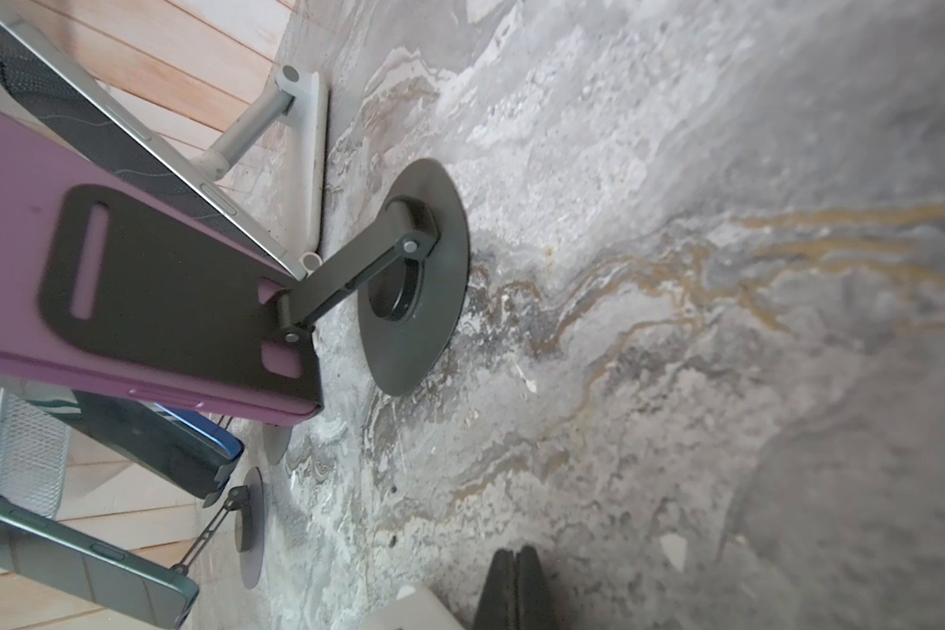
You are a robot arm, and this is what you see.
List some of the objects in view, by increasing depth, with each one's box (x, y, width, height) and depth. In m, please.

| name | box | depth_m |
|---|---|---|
| dark gray phone stand | [38, 159, 431, 246] | 0.122 |
| white plastic stand | [192, 64, 136, 207] | 0.251 |
| dark gray phone stand | [171, 467, 95, 123] | 0.312 |

